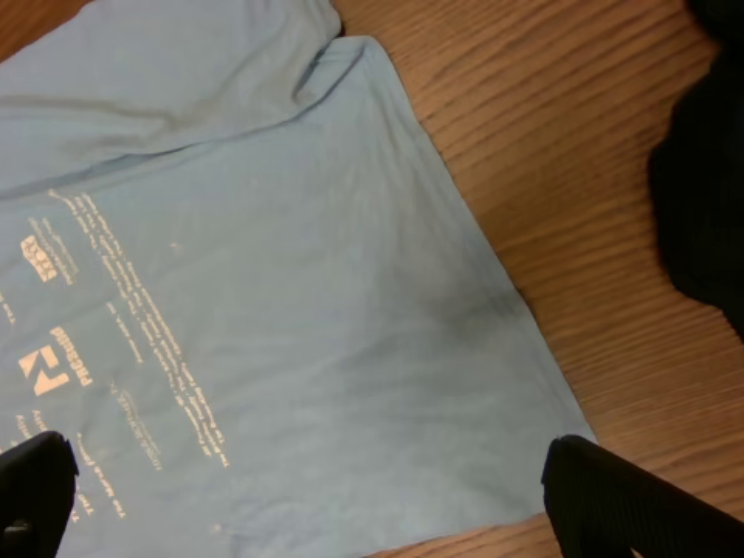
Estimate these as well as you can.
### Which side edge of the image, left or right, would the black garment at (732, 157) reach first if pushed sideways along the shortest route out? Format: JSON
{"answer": "right"}

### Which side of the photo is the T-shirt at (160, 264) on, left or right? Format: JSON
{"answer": "left"}

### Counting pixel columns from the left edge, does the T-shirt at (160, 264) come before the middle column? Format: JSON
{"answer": "yes"}

